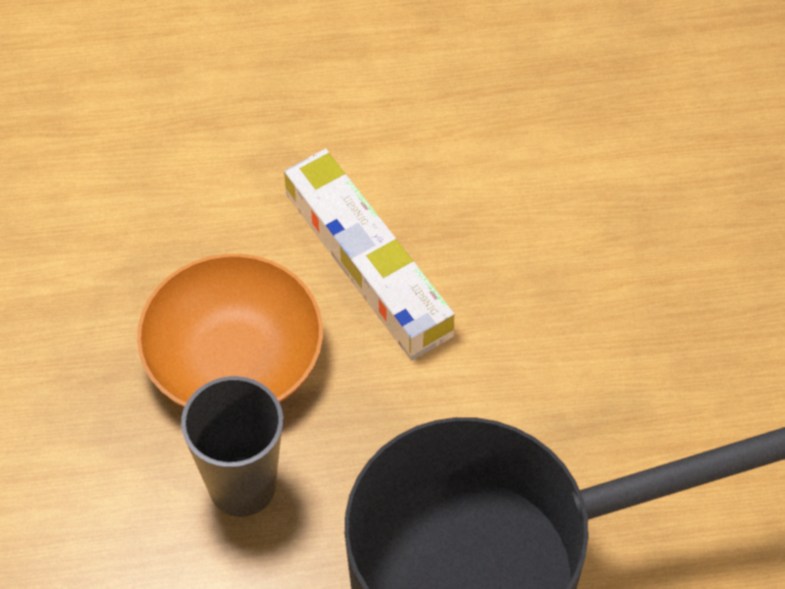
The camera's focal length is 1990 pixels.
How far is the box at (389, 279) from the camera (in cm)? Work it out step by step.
Physical size ~ 19.0 cm
Endpoints: (300, 163), (438, 344)
Apparent size = sqrt((438 - 300)**2 + (344 - 163)**2) = 228 px
Distance from the camera = focal length * physical size / apparent size = 1990 * 19.0 / 228 = 165.8 cm
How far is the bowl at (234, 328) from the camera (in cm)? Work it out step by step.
Physical size ~ 14.2 cm
Endpoints: (138, 333), (322, 324)
Apparent size = sqrt((322 - 138)**2 + (333 - 324)**2) = 184 px
Distance from the camera = focal length * physical size / apparent size = 1990 * 14.2 / 184 = 153.6 cm
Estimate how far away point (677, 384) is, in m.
1.545
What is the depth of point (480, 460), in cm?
147.1
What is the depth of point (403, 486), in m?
1.481
